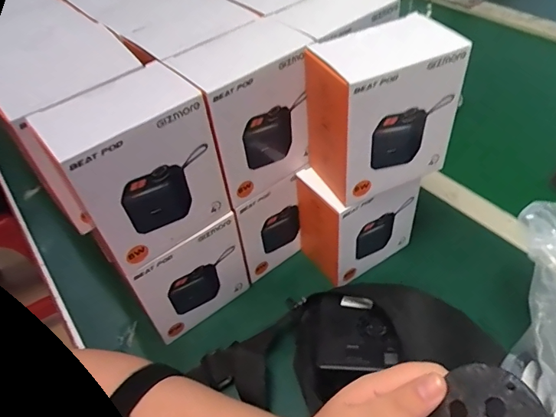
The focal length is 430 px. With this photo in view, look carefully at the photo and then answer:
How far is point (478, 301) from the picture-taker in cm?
46.5

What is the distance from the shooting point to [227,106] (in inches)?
11.78

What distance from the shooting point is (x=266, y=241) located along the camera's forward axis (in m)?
0.422

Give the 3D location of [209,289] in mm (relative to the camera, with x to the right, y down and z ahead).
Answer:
(-63, 74, 399)

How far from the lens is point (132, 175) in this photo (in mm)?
279

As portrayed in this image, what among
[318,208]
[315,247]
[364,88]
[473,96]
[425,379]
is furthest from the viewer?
[473,96]

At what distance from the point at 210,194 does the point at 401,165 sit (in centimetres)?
15.5

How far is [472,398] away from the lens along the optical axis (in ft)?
0.703

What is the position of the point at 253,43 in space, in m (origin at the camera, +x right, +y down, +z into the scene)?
(-0.021, -0.138, 0.365)

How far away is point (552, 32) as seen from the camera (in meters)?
0.752

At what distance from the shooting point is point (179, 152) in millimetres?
294

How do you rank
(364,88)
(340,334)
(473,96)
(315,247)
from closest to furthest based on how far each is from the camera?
(364,88), (340,334), (315,247), (473,96)

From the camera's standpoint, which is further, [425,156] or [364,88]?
[425,156]

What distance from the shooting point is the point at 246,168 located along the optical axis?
0.347 meters

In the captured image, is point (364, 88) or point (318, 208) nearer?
point (364, 88)

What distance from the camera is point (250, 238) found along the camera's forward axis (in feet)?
1.315

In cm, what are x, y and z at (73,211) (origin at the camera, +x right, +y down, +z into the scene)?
(-16.2, 0.3, 34.4)

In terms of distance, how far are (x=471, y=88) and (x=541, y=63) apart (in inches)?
5.51

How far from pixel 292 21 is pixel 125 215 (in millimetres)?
220

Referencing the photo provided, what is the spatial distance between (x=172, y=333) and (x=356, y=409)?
0.681ft

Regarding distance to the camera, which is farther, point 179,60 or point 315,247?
point 315,247

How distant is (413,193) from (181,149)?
22.2 cm

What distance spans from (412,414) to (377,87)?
19.6 centimetres
